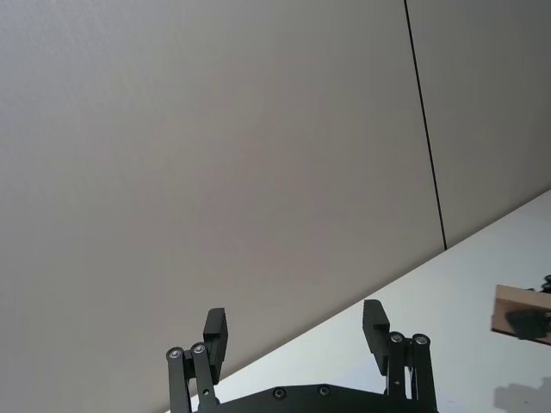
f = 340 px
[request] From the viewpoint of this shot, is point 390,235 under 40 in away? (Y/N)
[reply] Y.
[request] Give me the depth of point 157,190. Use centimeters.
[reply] Approximately 34.8 cm.
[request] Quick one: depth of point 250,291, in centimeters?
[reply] Its depth is about 40.7 cm.
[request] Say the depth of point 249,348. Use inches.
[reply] Roughly 16.3 in.
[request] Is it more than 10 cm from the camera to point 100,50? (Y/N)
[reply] Y.
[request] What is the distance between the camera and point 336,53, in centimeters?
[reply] That's 40.6 cm.
